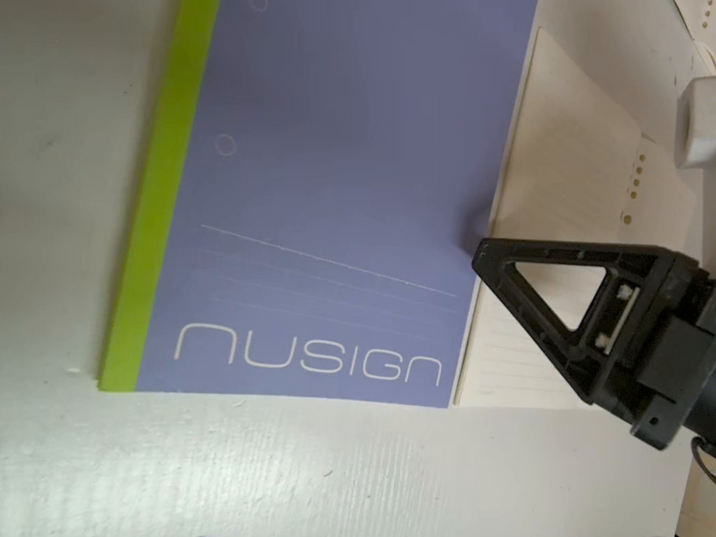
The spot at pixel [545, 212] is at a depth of 28.0 centimeters.
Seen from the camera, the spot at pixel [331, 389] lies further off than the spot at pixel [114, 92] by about 5.3 centimeters.
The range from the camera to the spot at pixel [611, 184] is 32.2 centimeters.
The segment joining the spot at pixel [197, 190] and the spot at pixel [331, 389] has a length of 9.4 centimeters.
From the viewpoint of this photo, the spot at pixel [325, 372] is 20.4 centimeters away.
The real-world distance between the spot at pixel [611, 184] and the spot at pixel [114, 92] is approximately 31.3 centimeters.
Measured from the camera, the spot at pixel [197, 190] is 16.8 centimeters away.
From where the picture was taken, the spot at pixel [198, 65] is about 16.4 centimeters away.
